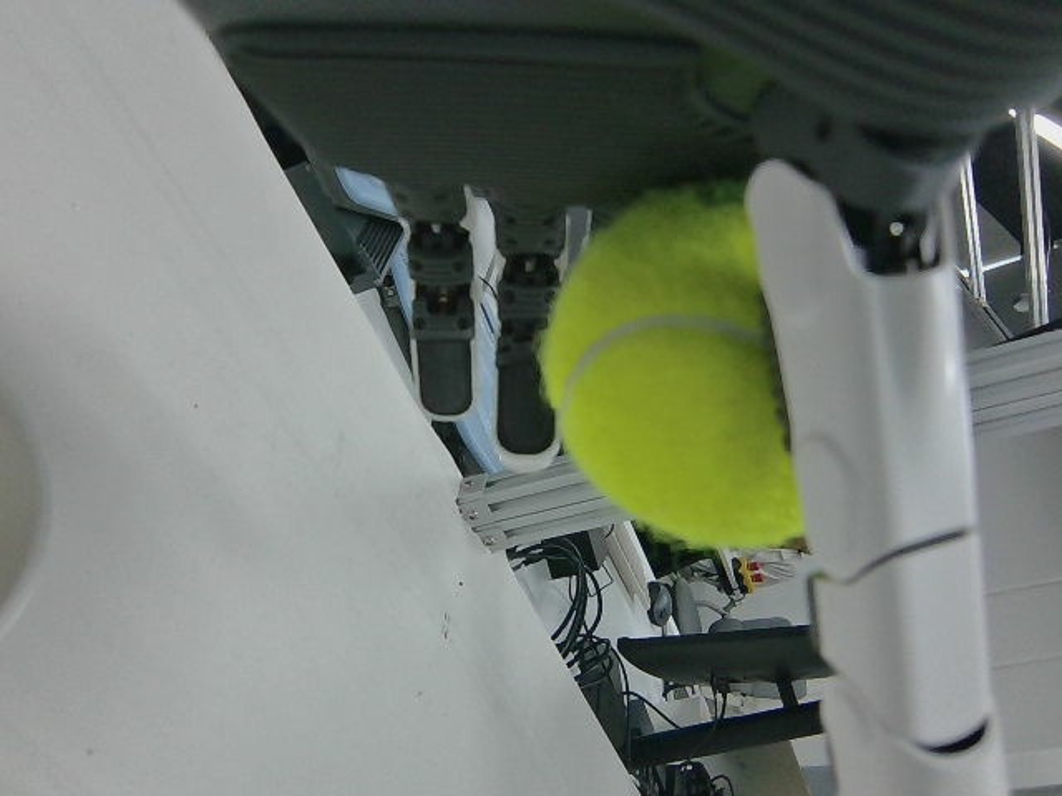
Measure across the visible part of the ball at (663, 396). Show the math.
True size ~ 4.7 cm
Edge pixels: (630, 204), (689, 545)
Apparent size = sqrt((689 - 630)**2 + (545 - 204)**2) = 346 px
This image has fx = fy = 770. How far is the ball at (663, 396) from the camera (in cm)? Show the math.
Distance from the camera = focal length * true size / apparent size = 770 * 4.7 / 346 = 10.5 cm
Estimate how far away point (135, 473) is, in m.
0.348
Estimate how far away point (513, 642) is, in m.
0.684
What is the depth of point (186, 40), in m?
0.468
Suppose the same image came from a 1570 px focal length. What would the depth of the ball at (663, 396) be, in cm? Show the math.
Distance from the camera = focal length * true size / apparent size = 1570 * 4.7 / 346 = 21.3 cm
